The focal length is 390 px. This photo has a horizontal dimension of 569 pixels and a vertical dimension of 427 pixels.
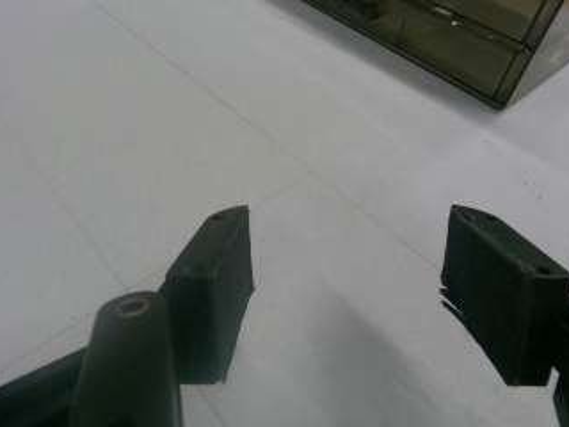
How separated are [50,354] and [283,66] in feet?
0.62

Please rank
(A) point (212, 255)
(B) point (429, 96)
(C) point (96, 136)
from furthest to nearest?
(B) point (429, 96), (C) point (96, 136), (A) point (212, 255)

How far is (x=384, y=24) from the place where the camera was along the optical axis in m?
0.24

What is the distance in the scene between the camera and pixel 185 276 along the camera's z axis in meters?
0.07

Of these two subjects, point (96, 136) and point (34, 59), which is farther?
point (34, 59)

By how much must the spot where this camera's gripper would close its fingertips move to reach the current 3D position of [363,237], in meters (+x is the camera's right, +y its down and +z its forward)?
(0.015, 0.004, 0.047)

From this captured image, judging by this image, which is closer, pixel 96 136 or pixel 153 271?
pixel 153 271

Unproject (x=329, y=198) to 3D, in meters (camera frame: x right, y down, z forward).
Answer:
(0.020, -0.007, 0.171)

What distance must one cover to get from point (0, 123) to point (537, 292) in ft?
0.76

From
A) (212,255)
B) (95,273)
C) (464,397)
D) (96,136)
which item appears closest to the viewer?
(212,255)

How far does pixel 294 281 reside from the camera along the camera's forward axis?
145 mm

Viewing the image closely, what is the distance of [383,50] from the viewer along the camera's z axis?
0.25 m

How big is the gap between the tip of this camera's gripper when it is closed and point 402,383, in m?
0.06

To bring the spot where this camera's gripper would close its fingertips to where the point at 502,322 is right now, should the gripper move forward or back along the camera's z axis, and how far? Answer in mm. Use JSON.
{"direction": "back", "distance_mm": 38}

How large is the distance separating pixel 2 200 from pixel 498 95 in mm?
248

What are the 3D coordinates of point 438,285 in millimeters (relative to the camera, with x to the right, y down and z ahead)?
(60, 28, 145)

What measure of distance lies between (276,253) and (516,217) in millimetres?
110

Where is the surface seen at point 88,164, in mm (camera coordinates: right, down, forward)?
(-88, -22, 181)

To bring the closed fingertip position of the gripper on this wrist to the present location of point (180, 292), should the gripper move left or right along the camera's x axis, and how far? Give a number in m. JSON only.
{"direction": "left", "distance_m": 0.036}

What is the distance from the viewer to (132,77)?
0.739ft

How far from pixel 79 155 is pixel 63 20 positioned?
13.9 cm

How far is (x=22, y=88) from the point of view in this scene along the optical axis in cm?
21.6

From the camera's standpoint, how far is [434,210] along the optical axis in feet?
0.55

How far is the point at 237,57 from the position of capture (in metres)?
0.24

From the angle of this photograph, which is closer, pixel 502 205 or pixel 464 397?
pixel 464 397

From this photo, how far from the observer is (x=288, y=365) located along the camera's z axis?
126 mm

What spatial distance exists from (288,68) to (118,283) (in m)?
0.16
